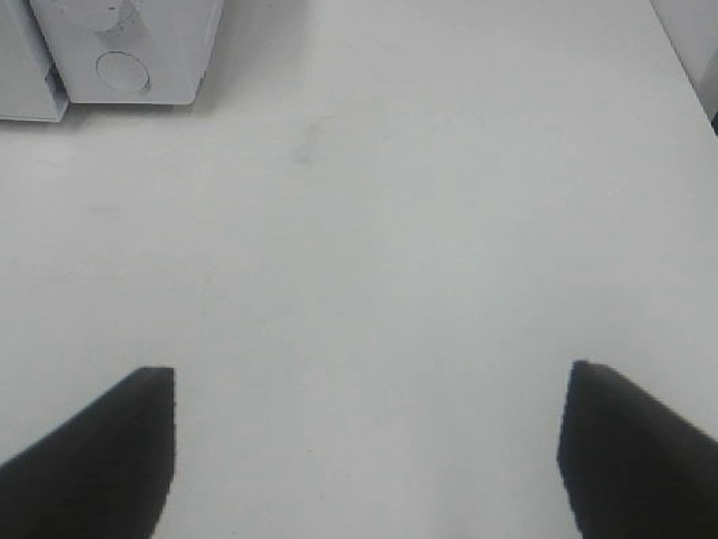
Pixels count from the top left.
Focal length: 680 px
Pixel (193, 435) is how far from the microwave at (140, 19), in mm?
Answer:
approximately 273 millimetres
Quick one: the microwave at (140, 19) or pixel (502, 498), which is farther out from the camera?
Answer:
the microwave at (140, 19)
Which is farther out, pixel (694, 11) or pixel (584, 486)?
Answer:
pixel (694, 11)
Estimate how far from the lens pixel (477, 531) is. Use mm.
Answer:
approximately 335 millimetres
